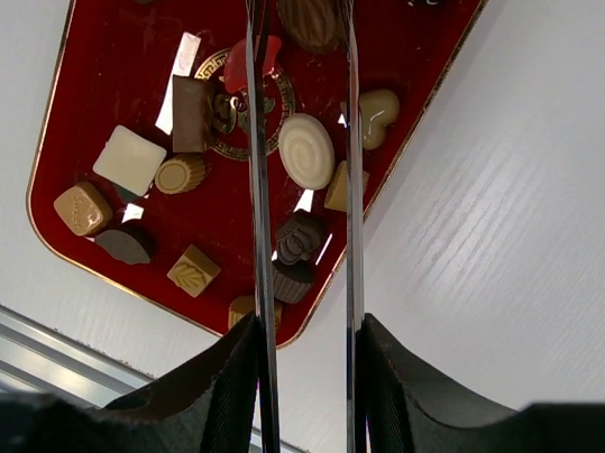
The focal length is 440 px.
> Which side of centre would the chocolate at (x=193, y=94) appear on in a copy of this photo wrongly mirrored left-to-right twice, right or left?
left
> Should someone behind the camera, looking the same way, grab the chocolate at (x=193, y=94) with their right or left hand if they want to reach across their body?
right
